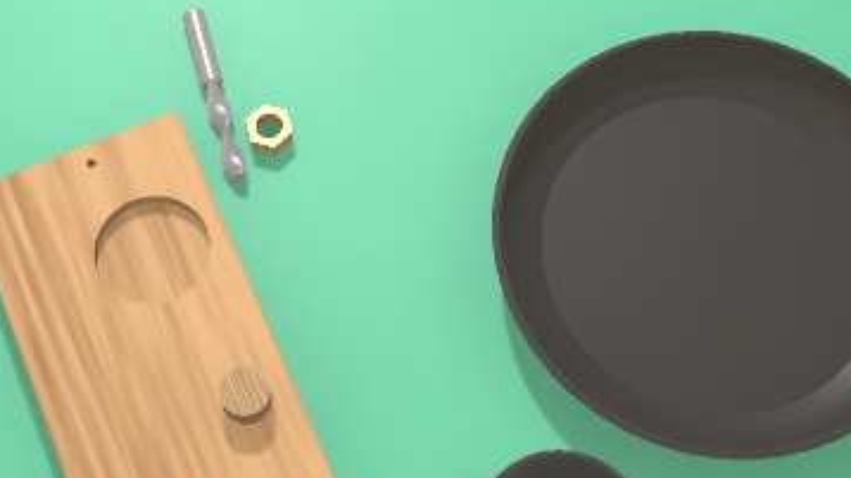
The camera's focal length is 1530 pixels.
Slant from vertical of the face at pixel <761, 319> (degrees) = 90
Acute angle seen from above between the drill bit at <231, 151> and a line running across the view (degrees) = 73
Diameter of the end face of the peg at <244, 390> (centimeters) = 2
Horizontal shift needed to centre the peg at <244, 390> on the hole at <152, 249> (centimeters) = 8
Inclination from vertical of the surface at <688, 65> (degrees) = 53
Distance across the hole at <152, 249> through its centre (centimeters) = 5
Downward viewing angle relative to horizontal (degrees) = 68
